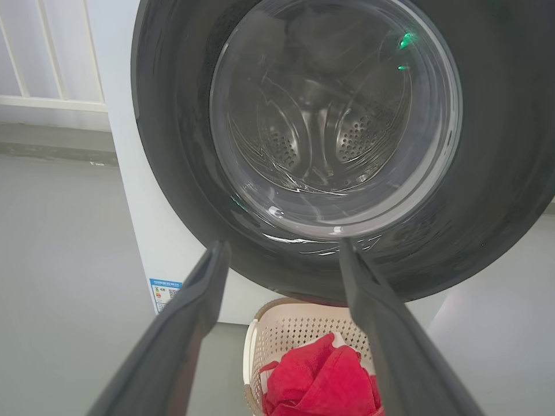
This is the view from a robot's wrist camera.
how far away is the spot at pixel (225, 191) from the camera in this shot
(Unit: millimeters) 449 millimeters
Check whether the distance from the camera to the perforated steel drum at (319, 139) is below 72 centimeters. Yep
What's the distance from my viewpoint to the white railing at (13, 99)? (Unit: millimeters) 1310 millimeters
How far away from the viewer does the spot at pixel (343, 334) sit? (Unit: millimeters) 580 millimeters
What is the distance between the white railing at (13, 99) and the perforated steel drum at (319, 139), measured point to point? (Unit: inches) 63.4 inches
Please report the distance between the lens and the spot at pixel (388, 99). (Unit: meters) 0.405 meters
